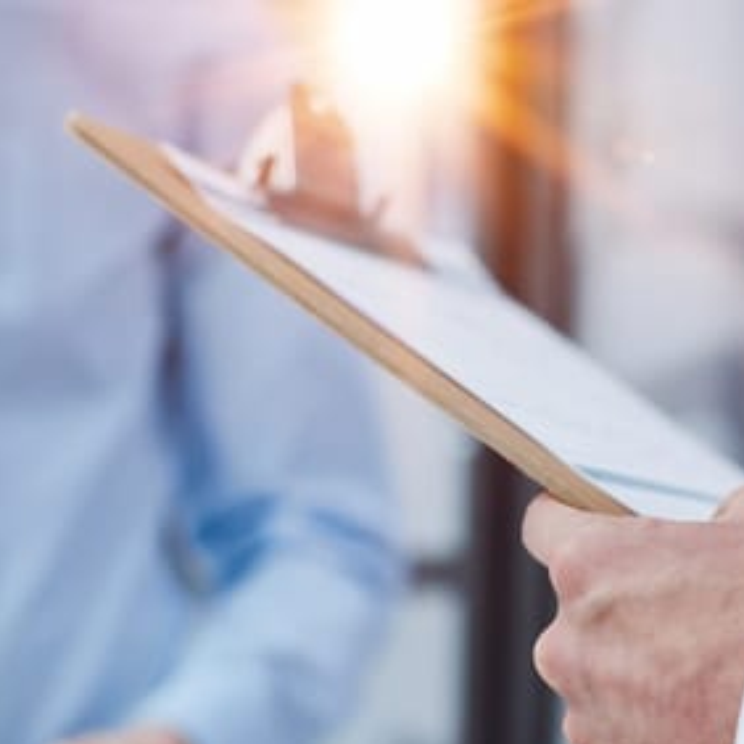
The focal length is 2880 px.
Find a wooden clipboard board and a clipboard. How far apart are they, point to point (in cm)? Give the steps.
Wooden clipboard board: pixel (378, 336), depth ≈ 88.1 cm
Clipboard: pixel (447, 346), depth ≈ 91.3 cm
Offset across the image ≈ 2.2 cm
Depth offset = 91.3 − 88.1 = 3.2 cm
Total distance = √(offset across the image² + depth offset²) = √(2.2² + 3.2²) = 3.9 cm
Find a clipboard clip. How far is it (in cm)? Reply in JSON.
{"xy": [323, 180], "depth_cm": 104.2}
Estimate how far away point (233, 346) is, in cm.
154.3
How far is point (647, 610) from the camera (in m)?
0.872
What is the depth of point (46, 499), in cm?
146.2
